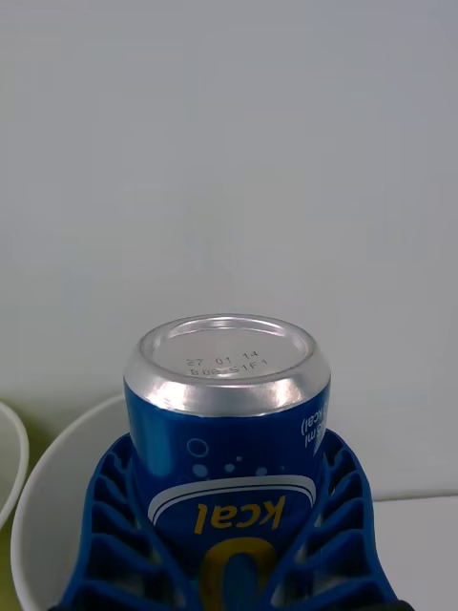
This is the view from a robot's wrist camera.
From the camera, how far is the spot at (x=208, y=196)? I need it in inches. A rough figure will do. 11
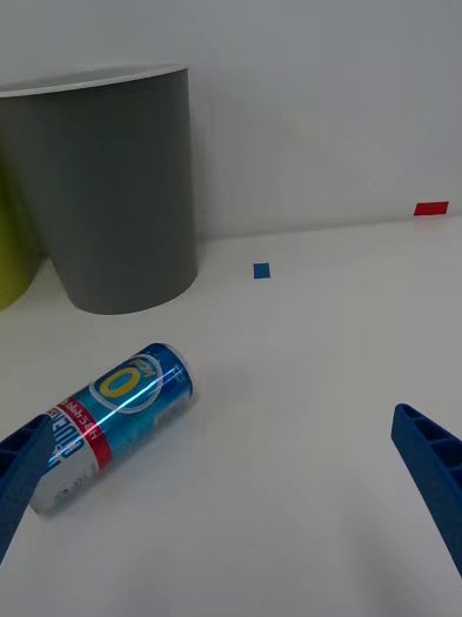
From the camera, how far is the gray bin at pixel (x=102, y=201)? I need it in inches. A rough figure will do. 16
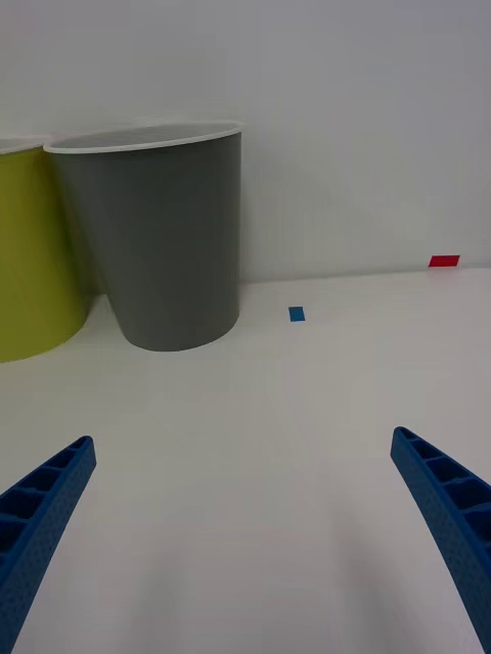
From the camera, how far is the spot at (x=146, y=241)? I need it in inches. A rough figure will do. 16
